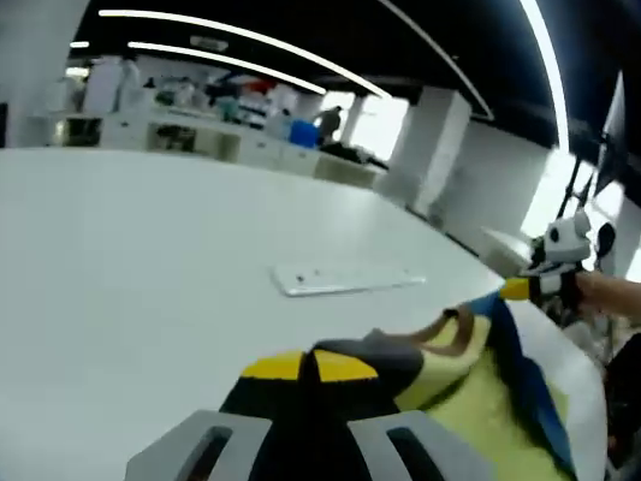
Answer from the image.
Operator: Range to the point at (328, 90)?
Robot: 5.85 m.
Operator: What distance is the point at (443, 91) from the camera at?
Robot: 3.50 m.
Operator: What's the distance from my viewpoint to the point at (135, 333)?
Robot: 0.15 m.
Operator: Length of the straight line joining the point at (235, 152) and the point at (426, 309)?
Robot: 2.08 m.
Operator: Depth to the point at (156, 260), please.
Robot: 0.23 m.
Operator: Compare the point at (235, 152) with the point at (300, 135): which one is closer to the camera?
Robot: The point at (235, 152).
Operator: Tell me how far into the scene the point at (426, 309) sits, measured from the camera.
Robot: 0.34 m.
